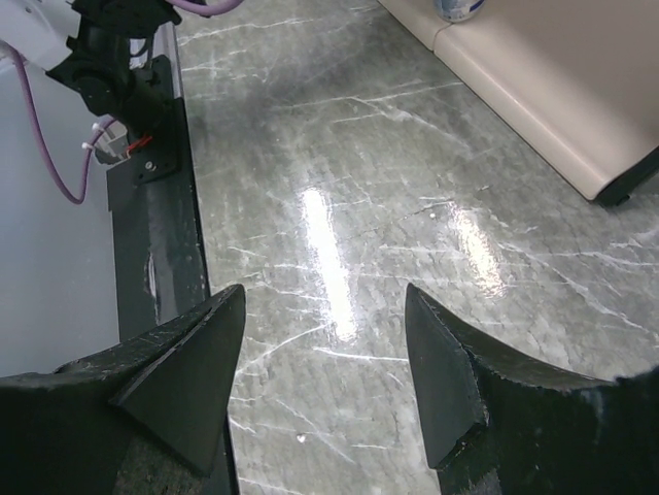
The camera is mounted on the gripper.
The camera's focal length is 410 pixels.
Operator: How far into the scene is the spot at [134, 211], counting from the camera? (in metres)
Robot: The spot at [134, 211] sits about 0.515 metres away.
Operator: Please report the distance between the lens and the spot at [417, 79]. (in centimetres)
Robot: The spot at [417, 79] sits about 44.6 centimetres away.
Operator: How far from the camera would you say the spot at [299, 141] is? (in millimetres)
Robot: Around 473 millimetres.
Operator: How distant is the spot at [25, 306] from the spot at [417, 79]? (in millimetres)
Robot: Looks like 570 millimetres.
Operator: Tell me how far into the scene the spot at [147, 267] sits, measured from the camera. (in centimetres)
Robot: Around 48.2 centimetres.
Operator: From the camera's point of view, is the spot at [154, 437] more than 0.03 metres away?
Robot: yep
